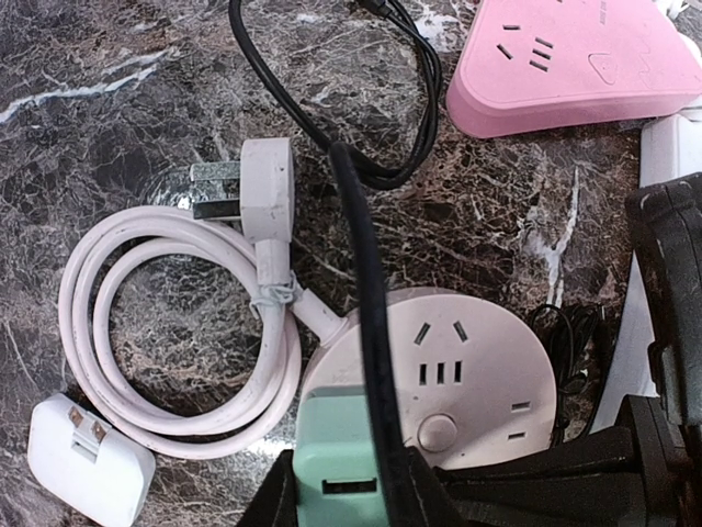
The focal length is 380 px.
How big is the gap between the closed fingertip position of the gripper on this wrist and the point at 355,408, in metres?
0.016

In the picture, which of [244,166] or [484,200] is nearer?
[244,166]

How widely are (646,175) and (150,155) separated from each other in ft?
0.786

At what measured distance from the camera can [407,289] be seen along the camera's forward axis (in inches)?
5.62

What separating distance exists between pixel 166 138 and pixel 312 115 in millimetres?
62

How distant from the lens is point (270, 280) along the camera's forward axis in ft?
0.400

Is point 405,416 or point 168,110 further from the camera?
point 168,110

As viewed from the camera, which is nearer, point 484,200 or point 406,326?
point 406,326

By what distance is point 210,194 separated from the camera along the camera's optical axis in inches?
4.77

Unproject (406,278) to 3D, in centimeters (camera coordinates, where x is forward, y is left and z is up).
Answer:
(15.0, -2.6, -0.5)

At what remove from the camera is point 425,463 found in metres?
0.079

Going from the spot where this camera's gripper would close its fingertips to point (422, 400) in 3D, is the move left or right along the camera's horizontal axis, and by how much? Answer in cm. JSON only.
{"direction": "right", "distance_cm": 2.5}

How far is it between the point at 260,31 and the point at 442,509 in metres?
0.179

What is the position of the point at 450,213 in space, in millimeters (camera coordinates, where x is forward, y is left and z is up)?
(150, -45, 21)

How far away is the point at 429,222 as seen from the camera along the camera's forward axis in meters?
0.149

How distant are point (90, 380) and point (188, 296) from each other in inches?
2.42

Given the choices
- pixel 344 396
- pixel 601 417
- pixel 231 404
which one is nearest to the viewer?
pixel 344 396

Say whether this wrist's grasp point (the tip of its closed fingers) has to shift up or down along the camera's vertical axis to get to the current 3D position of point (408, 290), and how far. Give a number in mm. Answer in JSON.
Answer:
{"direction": "up", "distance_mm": 45}

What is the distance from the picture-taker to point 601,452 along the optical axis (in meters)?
0.084

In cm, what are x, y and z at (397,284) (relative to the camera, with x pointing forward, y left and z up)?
(15.0, -2.2, -0.8)

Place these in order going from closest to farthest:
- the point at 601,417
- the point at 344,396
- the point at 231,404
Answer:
the point at 344,396, the point at 231,404, the point at 601,417

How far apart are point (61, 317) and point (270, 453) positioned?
0.361ft

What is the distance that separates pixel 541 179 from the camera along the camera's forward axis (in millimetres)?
152

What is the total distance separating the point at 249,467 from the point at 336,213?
0.385 feet

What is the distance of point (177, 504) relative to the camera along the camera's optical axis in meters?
0.148

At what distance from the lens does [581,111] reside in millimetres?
121

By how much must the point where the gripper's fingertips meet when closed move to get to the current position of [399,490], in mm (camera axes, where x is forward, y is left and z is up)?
(-21, -10, 5)
